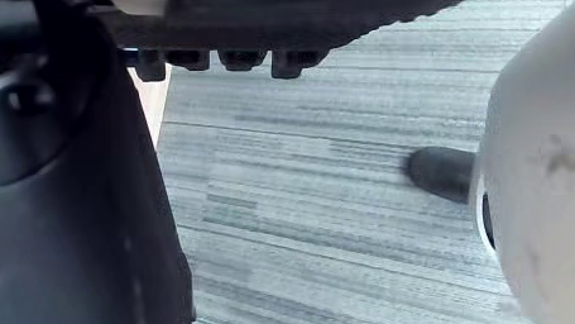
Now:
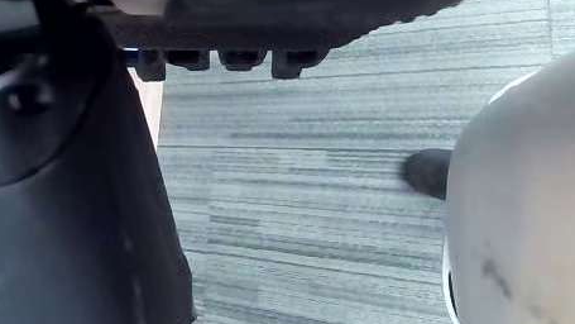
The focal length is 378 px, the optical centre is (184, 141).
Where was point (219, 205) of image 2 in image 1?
[218, 185]
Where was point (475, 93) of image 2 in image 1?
[485, 95]
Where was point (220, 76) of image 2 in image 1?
hidden
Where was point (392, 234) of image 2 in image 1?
[388, 227]
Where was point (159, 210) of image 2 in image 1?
on the gripper
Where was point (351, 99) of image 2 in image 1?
[361, 91]
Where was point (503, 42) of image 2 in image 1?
[516, 48]
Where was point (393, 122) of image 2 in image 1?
[400, 117]
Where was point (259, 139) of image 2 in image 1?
[265, 124]
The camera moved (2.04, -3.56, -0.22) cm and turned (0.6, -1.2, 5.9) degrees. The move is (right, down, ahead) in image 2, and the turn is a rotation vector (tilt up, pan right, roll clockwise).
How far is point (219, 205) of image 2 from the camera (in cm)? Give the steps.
Same point in image 1: (218, 185)
Lens distortion: small
Without the rotation = (218, 185) rotated by (-0.6, 1.2, -5.9) degrees = (231, 185)
Parallax in y = 185 - 205 = -20 px
Pixels from centre = 185 - 141 = 44 px
Depth = (focal length * move down - pixels from centre * move ahead) / parallax = (378 * (-3.56) - 44 * (-0.22)) / (-20) = (-1345.68 - (-9.68)) / (-20) = -1336 / (-20) = 66.8 cm
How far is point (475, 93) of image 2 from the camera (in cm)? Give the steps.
Same point in image 1: (485, 95)
Lens distortion: small
Without the rotation = (485, 95) rotated by (-0.6, 1.2, -5.9) degrees = (491, 67)
Parallax in y = 67 - 93 = -26 px
Pixels from centre = 67 - 141 = -74 px
Depth = (focal length * move down - pixels from centre * move ahead) / parallax = (378 * (-3.56) - (-74) * (-0.22)) / (-26) = (-1345.68 - 16.28) / (-26) = -1361.96 / (-26) = 52.4 cm
